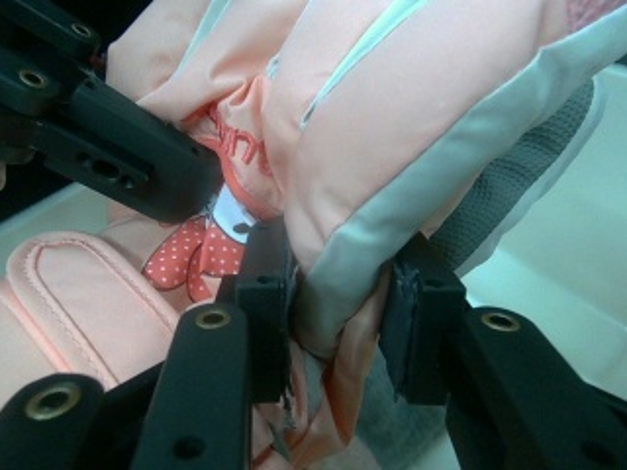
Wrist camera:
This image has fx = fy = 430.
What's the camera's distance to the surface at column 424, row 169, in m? 0.071
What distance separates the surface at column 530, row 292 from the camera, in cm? 28.4
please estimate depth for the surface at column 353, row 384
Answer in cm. 9.5
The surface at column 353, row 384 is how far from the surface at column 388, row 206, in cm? 4.3
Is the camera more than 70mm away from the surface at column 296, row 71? yes
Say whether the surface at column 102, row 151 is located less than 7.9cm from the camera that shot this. no
